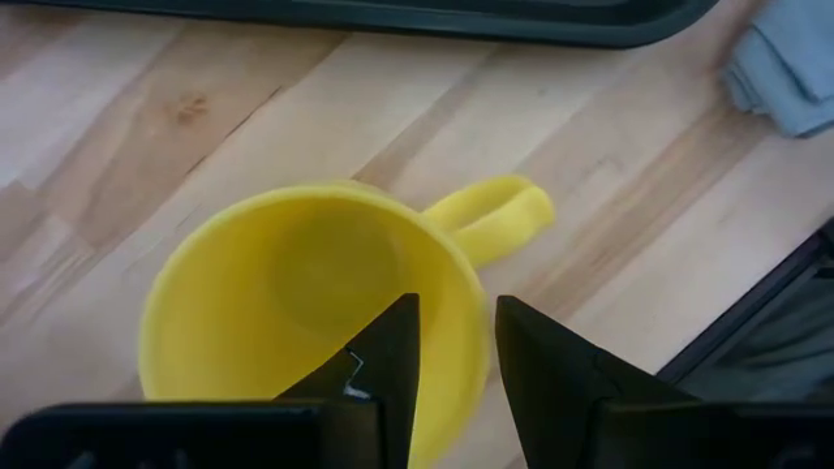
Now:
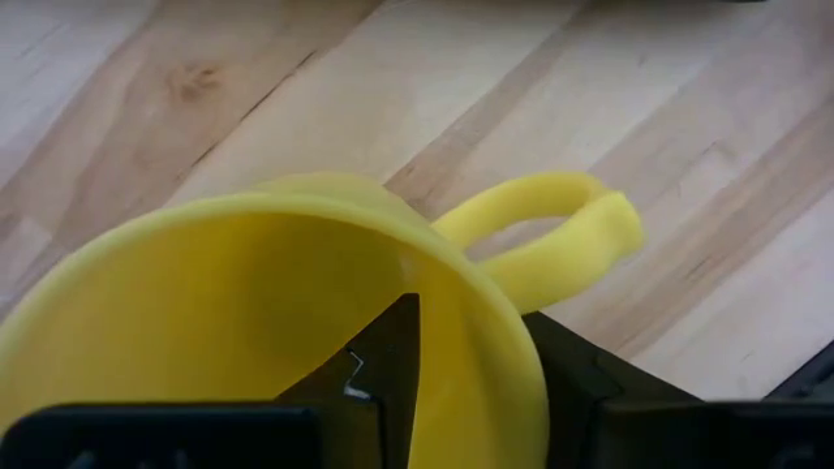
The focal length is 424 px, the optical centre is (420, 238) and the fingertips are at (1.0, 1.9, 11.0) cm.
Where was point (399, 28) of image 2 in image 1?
[348, 67]
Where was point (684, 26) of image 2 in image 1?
[575, 66]
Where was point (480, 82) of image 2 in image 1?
[414, 108]
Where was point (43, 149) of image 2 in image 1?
[68, 161]
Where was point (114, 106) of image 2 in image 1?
[124, 127]
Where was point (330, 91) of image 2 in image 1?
[295, 116]
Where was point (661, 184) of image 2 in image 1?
[565, 188]
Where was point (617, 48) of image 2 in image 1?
[521, 82]
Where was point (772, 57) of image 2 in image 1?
[647, 91]
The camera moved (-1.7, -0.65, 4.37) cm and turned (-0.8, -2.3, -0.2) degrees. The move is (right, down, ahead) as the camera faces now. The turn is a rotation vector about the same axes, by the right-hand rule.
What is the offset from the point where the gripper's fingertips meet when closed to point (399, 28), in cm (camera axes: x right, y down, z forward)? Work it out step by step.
Match in image 1: (348, 67)
Lens distortion: small
Corrected for the turn = (348, 67) rotated by (0.8, 2.3, 0.2) degrees = (366, 61)
Parallax in x = 366 − 399 = -33 px
Pixels from centre = 366 − 420 = -54 px
Depth = (focal length × move right − pixels from centre × move ahead) ÷ parallax = (424 × (-1.7) − (-54) × 4.37) ÷ (-33) = (-720.8 − (-235.98)) ÷ (-33) = -484.82 ÷ (-33) = 14.7 cm
Right of the camera = (x − centre x) × depth ÷ focal length = (399 − 420) × 14.7 ÷ 424 = -0.7 cm
Down from the camera = (y − centre y) × depth ÷ focal length = (28 − 238) × 14.7 ÷ 424 = -7.3 cm
From the fingertips = (right, down, depth) − fingertips = (-0.7, -7.3, 14.7) − (1.0, 1.9, 11.0) = (-1.7, -9.2, 3.7) cm
Between the fingers? no
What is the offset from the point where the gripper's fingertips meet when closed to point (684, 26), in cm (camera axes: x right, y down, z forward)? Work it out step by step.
Match in image 1: (575, 66)
Lens distortion: small
Corrected for the turn = (575, 66) rotated by (0.8, 2.3, 0.2) degrees = (596, 57)
Parallax in x = 596 − 684 = -88 px
Pixels from centre = 596 − 420 = 176 px
Depth = (focal length × move right − pixels from centre × move ahead) ÷ parallax = (424 × (-1.7) − 176 × 4.37) ÷ (-88) = (-720.8 − 769.12) ÷ (-88) = -1489.92 ÷ (-88) = 16.9 cm
Right of the camera ≈ 10.7 cm
Down from the camera ≈ -8.6 cm
From the fingertips = (right, down, depth) − fingertips = (10.7, -8.6, 16.9) − (1.0, 1.9, 11.0) = (9.7, -10.5, 5.9) cm
Between the fingers? no
